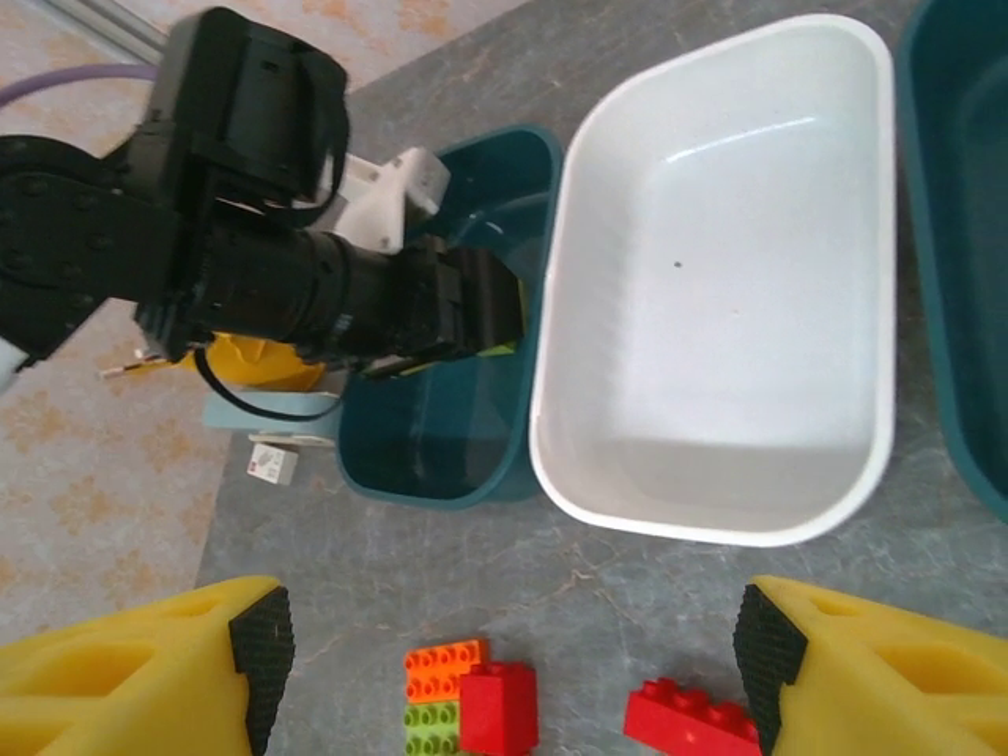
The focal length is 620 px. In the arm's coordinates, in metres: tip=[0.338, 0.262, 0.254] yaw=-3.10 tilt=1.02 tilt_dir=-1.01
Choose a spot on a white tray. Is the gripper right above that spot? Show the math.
White tray: at (717, 347)
Going straight down, the gripper lands at: (859, 610)
Offset right in the picture ≈ -0.044 m
Offset up in the picture ≈ 0.135 m
Picture right, in the arm's axes = (cos(yaw), sin(yaw)) = (cos(-3.10), sin(-3.10)) = (-0.999, -0.042)
Picture up, in the arm's axes = (-sin(yaw), cos(yaw)) = (0.042, -0.999)
Move = offset right × picture right + offset up × picture up = -0.044 × (-0.999, -0.042) + 0.135 × (0.042, -0.999) = (0.050, -0.133) m
Goal = tip + move = (0.338, 0.262) + (0.050, -0.133) = (0.388, 0.129) m
Distance to move = √(0.050² + (-0.133)²) = 0.142 m
Lined up (within 0.02 m)? 0.142 ≥ 0.02, so no
